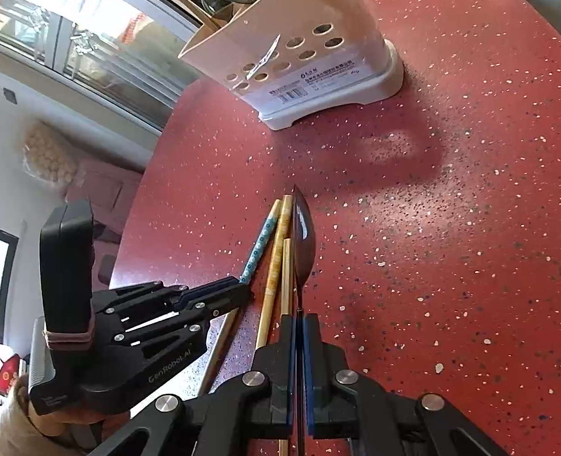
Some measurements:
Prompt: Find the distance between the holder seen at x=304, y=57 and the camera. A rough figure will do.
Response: 19cm

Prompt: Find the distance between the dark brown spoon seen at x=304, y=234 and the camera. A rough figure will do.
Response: 13cm

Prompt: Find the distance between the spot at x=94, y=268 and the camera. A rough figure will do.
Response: 131cm

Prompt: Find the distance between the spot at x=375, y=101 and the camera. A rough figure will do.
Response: 21cm

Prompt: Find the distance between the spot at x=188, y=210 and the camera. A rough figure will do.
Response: 36cm

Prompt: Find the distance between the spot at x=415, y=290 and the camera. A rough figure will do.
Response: 14cm

